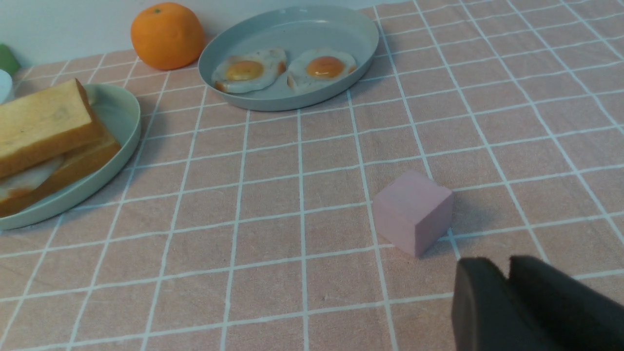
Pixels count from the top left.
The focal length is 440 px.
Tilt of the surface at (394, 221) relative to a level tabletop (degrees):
89
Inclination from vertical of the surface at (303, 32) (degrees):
86
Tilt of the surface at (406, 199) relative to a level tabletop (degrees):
2
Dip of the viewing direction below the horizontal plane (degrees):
42
